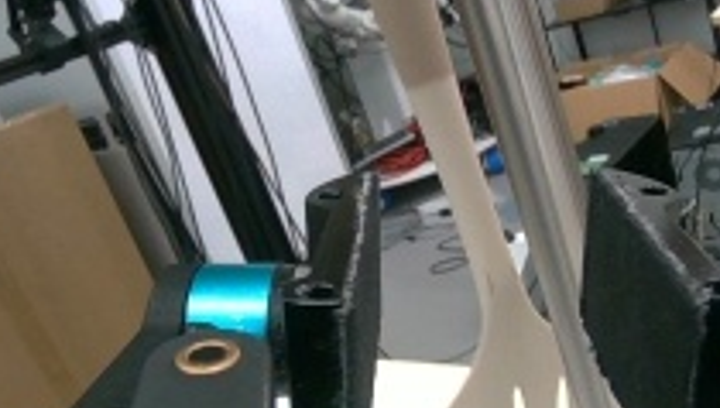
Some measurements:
As the crow flies, the spot at (173, 183) to the pole seen at (540, 221) is 1.4 meters.
The spot at (286, 138) has a depth from the camera of 2.5 meters.
The estimated distance from the spot at (286, 138) to the spot at (183, 97) is 1.0 meters.
Between the spot at (145, 186) and the pole seen at (540, 221), the one that comes first in depth is the pole seen at (540, 221).
The spot at (173, 183) lies at roughly 1.5 meters from the camera.
The spot at (145, 214) and the spot at (32, 18) are 1.0 meters apart.
The additional distance from the camera to the spot at (145, 214), beyond the spot at (183, 97), is 0.7 meters.
